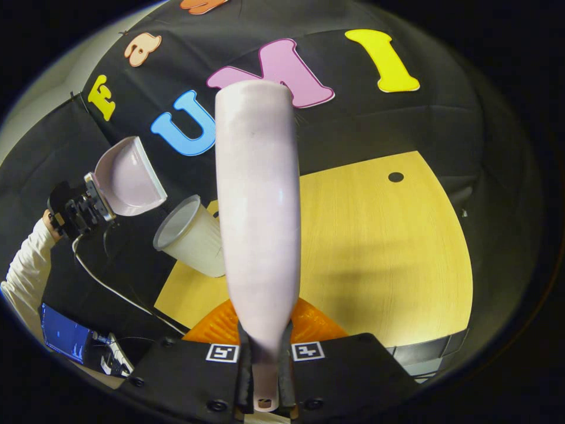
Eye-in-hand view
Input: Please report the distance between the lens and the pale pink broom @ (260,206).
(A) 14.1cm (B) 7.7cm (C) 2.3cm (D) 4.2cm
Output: (B)
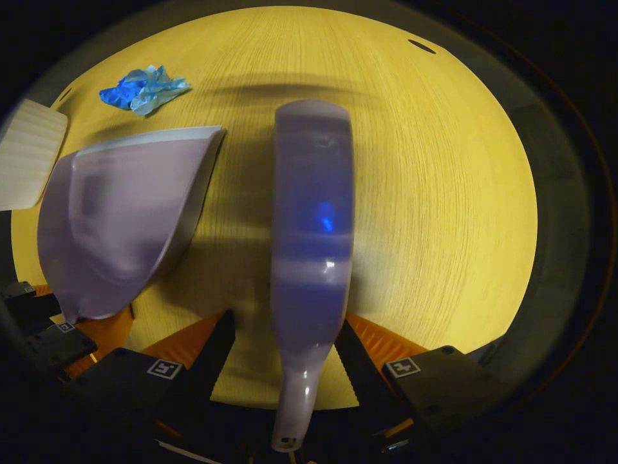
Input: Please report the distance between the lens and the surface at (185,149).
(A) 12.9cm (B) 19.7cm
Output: (A)
